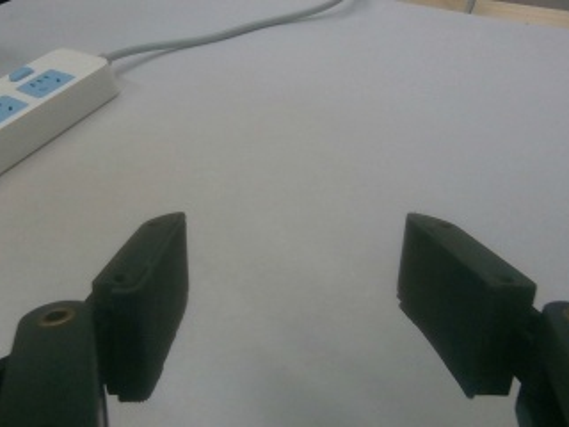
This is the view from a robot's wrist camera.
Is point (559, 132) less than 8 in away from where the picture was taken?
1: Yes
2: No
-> 2
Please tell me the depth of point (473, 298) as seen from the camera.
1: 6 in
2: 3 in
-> 2
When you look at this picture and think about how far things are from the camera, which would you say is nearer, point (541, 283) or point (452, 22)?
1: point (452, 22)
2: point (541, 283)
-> 2
